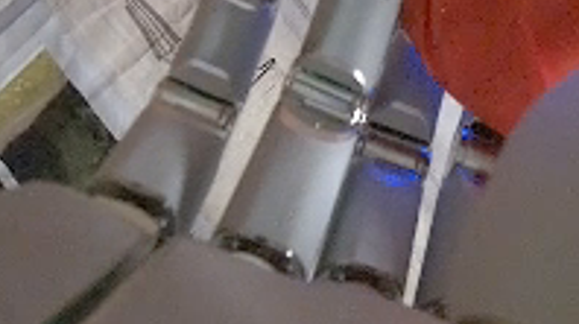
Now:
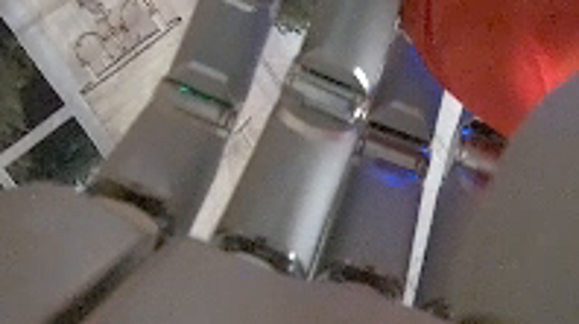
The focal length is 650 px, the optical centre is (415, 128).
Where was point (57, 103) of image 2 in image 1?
hidden
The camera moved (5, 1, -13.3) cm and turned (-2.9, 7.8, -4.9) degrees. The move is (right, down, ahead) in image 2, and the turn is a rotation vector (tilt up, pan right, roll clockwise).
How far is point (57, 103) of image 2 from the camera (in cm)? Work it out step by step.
Match in image 1: hidden, so can't triangulate
Depth by eye ≈ 59.8 cm
